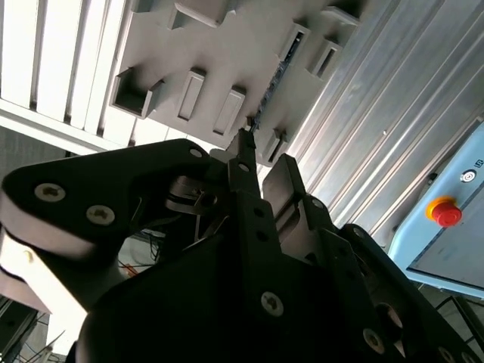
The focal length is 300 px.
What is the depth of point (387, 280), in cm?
10.5
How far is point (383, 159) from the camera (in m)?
0.380
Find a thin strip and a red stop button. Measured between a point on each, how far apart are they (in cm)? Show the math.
Thin strip: pixel (268, 94), depth ≈ 33.1 cm
Red stop button: pixel (446, 212), depth ≈ 34.9 cm
Difference across the image ≈ 25.0 cm
Depth difference = 34.9 - 33.1 = 1.8 cm
Distance = √(difference across the image² + depth difference²) = √(25.0² + 1.8²) = 25.1 cm
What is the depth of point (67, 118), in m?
0.363
